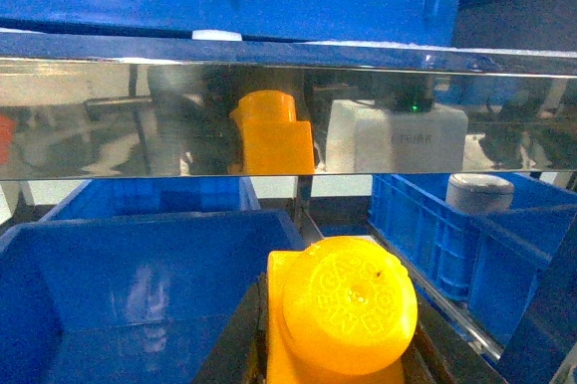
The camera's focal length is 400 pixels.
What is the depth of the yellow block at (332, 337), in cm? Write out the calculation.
True span: about 2.6 cm
Endpoints: (268, 337), (411, 337)
Span in the image = 411 - 268 = 143 px
Depth = focal length * true span / span in the image = 400 * 2.6 / 143 = 7.3 cm
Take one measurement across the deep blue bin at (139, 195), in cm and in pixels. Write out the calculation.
True span: about 33.3 cm
Endpoints: (63, 200), (253, 190)
Span in the image = sqrt((253 - 63)^2 + (200 - 190)^2) = 190 px
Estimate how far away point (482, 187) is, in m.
0.909
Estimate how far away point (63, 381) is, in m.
0.493
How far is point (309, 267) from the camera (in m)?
0.077
